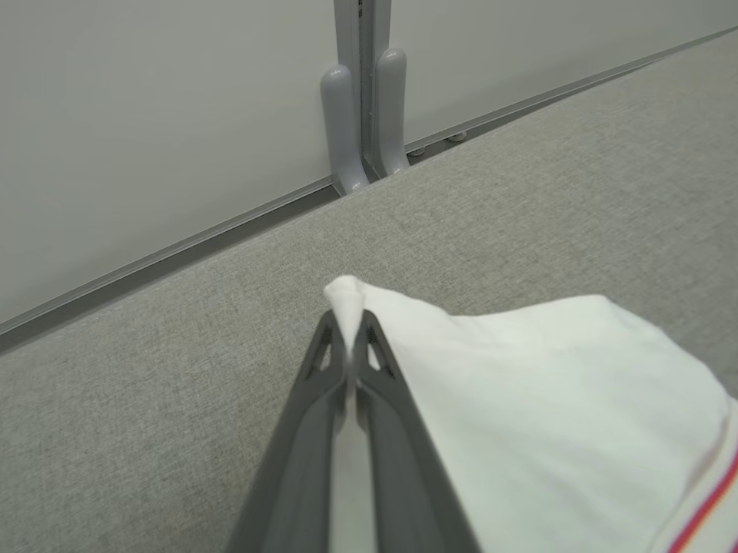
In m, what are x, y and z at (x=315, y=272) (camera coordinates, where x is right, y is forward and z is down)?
(-0.026, 0.182, -0.002)

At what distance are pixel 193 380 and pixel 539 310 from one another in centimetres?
15.1

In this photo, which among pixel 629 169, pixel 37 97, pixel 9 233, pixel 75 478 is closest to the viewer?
pixel 75 478

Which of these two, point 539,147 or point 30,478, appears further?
point 539,147

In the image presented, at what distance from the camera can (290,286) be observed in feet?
0.58

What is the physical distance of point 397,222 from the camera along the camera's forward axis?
0.20 metres

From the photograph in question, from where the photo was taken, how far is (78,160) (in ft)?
1.14

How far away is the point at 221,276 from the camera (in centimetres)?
18.5

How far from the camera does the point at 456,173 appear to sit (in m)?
0.22

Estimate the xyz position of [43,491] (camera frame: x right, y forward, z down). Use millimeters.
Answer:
(-125, 131, 83)

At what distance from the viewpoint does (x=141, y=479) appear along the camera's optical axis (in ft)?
0.43

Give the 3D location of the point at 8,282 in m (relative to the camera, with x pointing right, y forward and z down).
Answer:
(-0.411, 0.401, 0.006)

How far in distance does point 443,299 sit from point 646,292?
0.297 feet

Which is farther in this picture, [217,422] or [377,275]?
[377,275]

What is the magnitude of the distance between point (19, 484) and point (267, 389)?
104 millimetres

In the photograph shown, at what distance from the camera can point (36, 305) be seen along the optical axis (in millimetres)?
444

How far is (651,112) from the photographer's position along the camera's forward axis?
239 mm

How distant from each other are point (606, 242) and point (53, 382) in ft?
0.87

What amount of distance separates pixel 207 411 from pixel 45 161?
1.123 ft

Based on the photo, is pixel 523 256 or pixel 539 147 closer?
pixel 523 256

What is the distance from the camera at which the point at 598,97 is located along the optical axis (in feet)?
0.82

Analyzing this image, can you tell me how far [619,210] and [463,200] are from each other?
0.255 ft

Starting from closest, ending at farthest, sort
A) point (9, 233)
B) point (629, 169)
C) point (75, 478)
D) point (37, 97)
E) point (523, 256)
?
point (75, 478) < point (523, 256) < point (629, 169) < point (37, 97) < point (9, 233)
